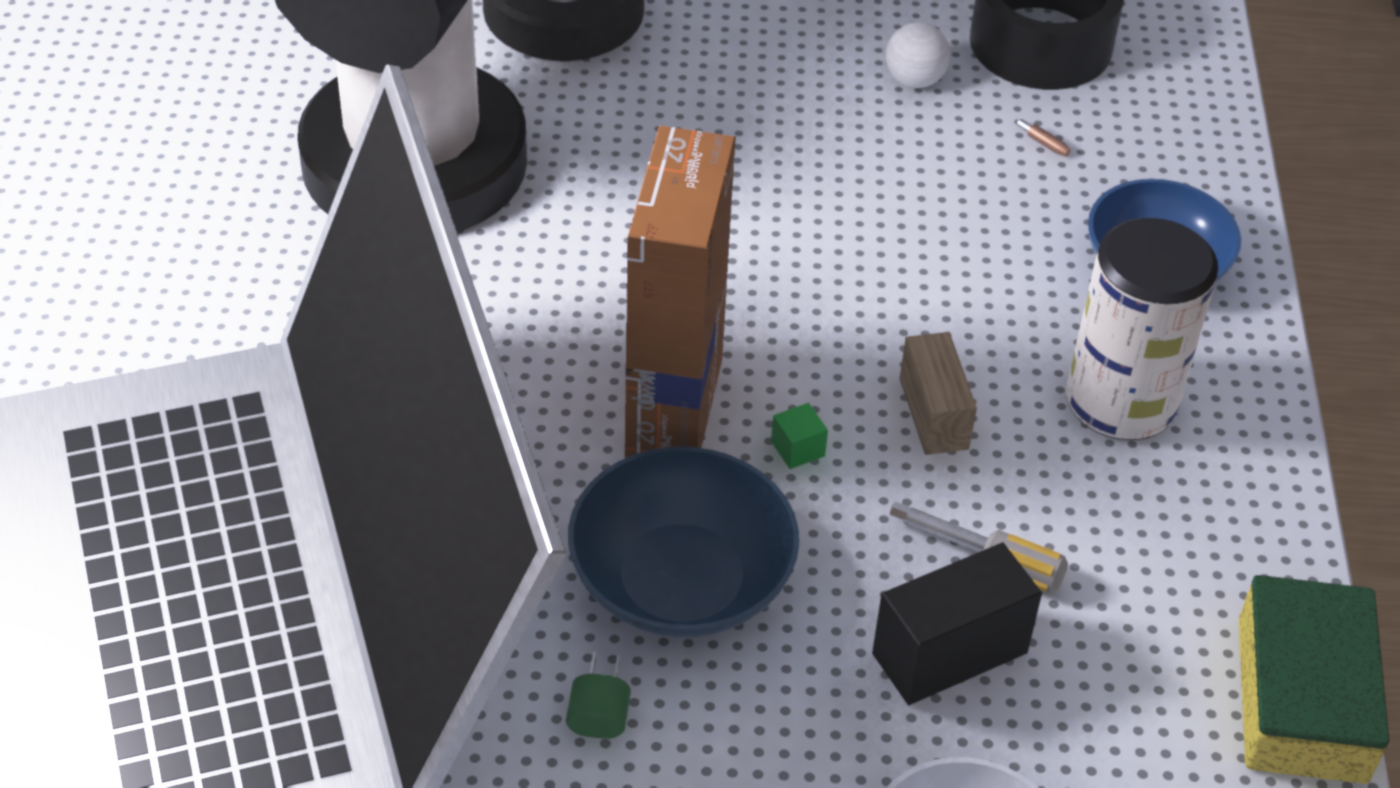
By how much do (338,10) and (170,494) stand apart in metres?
0.289

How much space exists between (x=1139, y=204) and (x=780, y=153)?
0.231 metres

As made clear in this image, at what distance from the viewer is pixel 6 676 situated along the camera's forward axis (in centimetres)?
115.5

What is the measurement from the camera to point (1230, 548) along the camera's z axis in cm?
125.2

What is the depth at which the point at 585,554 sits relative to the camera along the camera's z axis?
120.8 cm

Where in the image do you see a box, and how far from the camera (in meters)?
(955, 623), 1.143 meters

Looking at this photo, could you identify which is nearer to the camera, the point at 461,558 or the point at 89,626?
the point at 461,558

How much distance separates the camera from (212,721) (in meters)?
1.140

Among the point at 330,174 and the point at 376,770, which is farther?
the point at 330,174

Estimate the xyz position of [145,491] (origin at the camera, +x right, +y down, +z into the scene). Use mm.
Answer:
(-305, 54, 1239)

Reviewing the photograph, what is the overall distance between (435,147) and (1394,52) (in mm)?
1674

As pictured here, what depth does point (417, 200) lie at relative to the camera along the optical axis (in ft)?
3.736

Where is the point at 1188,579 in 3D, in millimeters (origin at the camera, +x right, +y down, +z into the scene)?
(269, 102, 1237)

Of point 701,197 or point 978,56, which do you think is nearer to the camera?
point 701,197

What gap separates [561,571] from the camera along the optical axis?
1.226 meters

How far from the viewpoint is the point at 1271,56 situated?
268.5 cm

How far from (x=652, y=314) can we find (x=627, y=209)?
0.241 meters

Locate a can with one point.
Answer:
(1140, 327)

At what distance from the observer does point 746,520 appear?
1.237m
